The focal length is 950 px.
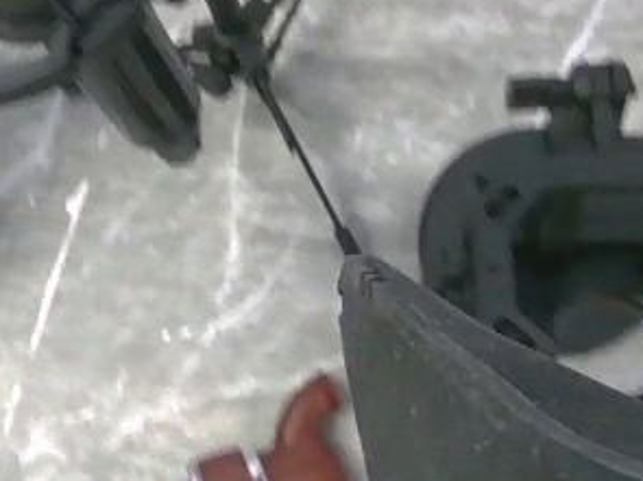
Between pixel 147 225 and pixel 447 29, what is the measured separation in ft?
0.621

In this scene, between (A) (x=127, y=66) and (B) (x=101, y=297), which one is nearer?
(A) (x=127, y=66)

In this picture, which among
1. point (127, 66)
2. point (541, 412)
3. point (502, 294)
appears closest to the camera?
point (541, 412)

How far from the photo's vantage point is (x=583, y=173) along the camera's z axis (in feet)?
0.883

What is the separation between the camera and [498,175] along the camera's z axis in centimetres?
27.8

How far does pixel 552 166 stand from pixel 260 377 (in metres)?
0.237

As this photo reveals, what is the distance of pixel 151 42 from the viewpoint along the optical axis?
0.909ft

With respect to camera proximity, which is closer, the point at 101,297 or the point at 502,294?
the point at 502,294

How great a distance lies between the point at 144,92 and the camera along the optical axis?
292mm

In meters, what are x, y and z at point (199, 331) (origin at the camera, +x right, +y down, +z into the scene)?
(-0.063, 0.046, 0.481)

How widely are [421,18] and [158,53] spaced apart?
25.8 cm

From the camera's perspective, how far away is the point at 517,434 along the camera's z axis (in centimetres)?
8.7

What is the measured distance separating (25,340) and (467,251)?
0.993ft

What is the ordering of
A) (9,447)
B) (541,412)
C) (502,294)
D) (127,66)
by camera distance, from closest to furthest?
(541,412) < (502,294) < (127,66) < (9,447)

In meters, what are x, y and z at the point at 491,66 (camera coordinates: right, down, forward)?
(0.084, -0.090, 0.503)

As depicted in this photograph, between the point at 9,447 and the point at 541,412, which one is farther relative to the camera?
the point at 9,447

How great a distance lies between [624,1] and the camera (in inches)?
19.84

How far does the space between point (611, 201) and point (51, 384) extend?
1.029 ft

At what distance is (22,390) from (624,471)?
452mm

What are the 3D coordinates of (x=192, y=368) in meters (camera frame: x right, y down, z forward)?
(-0.065, 0.064, 0.477)

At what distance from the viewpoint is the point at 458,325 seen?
0.118 meters

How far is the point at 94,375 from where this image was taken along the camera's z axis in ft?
1.578

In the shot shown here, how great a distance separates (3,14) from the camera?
0.213m
